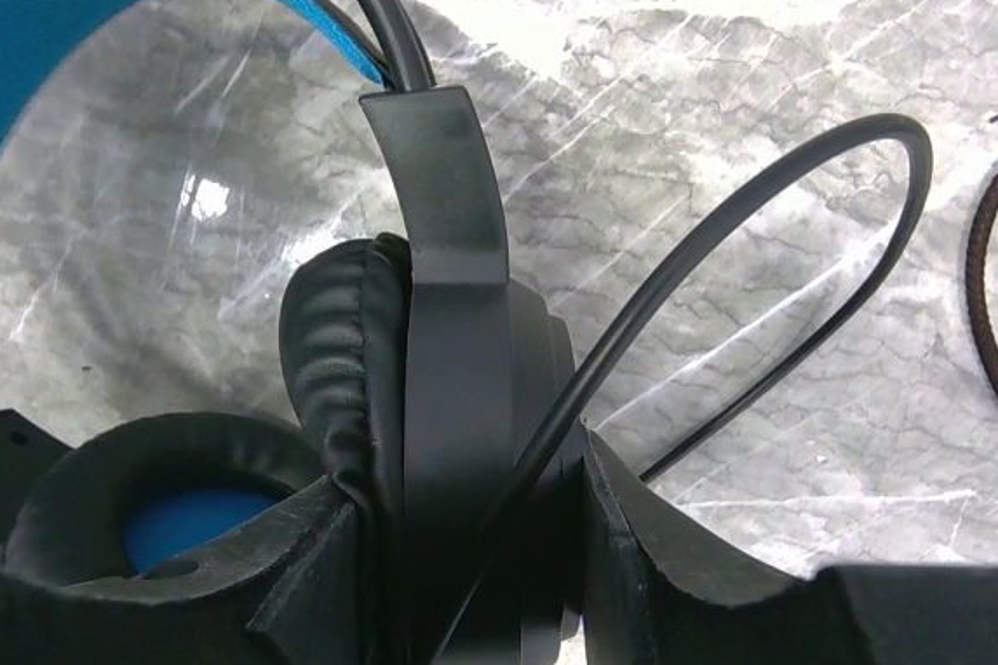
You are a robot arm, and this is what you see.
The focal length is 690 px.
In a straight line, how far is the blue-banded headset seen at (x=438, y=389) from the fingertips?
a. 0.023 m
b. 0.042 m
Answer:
b
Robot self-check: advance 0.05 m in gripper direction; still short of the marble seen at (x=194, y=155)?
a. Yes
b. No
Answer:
a
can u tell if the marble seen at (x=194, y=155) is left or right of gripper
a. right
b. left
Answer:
b
